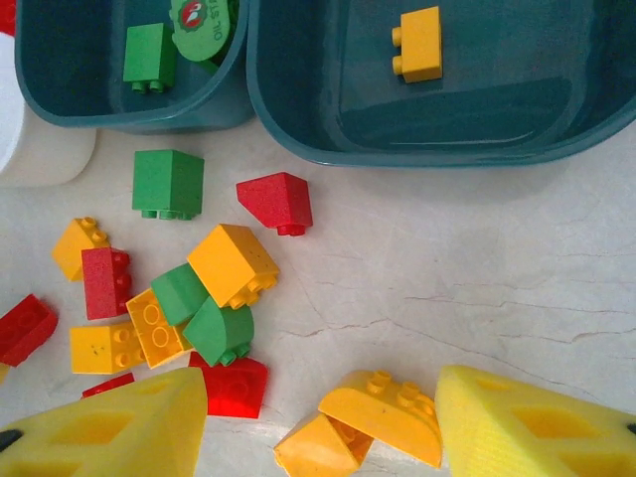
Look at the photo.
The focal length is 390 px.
1. If a box is put right beside the green brick at pixel (220, 333) on its left-hand side in the picture, is it horizontally closer to the yellow lego at pixel (418, 34) than the green brick at pixel (220, 333) is?
(A) yes
(B) no
B
2. Rotate this picture by 180°. Which side is the yellow brick at pixel (231, 262) on relative to the yellow lego at pixel (418, 34), left or right?
(A) left
(B) right
B
3. If the items were listed from top to bottom as they appear in the image, would the green brick at pixel (220, 333) come before the yellow lego at pixel (418, 34)?
(A) no
(B) yes
A
4. Were the photo printed and hung upside down on a wall, which of the green brick at pixel (220, 333) or the yellow lego at pixel (418, 34) would be seen nearer the floor?
(A) the green brick
(B) the yellow lego
B
